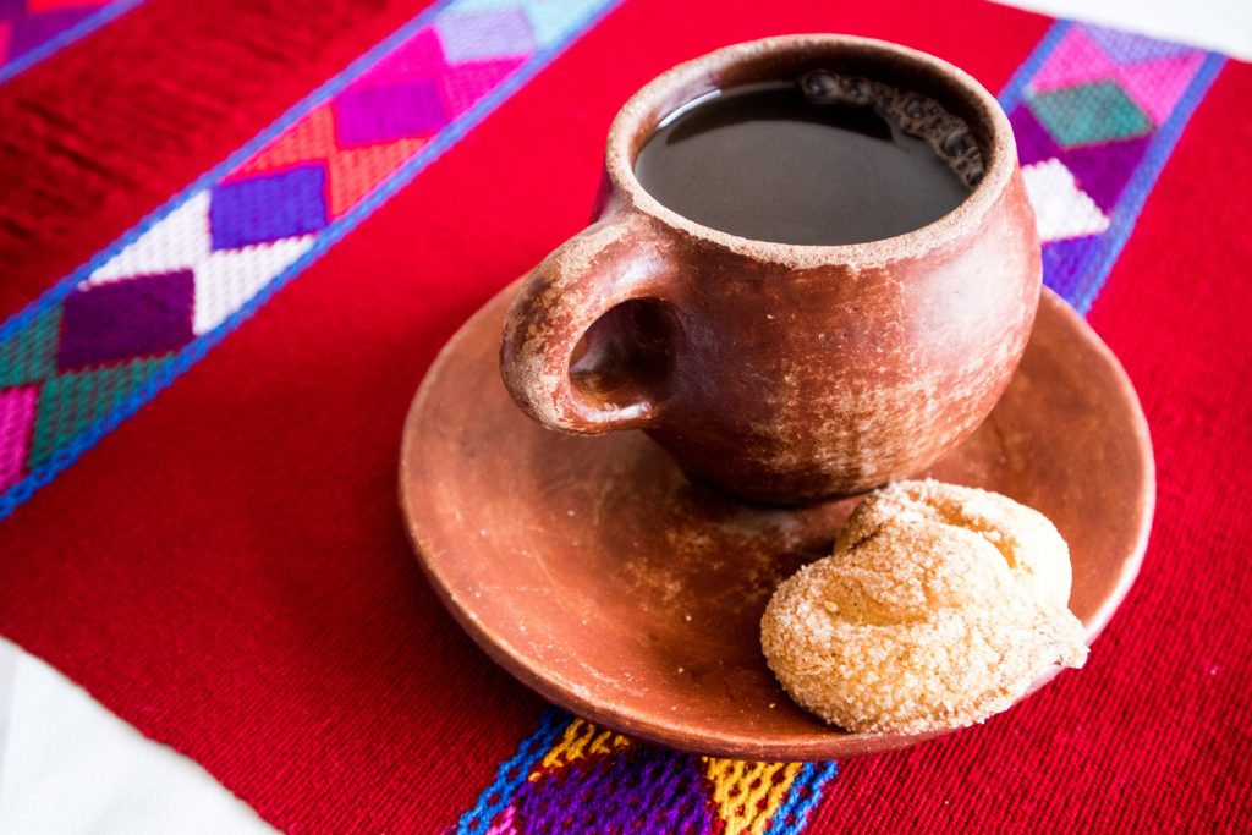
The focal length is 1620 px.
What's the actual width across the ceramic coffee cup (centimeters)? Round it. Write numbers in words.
nine centimetres

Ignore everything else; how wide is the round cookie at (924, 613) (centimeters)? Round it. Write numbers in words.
six centimetres

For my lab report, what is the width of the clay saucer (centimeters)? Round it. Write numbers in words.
fifteen centimetres

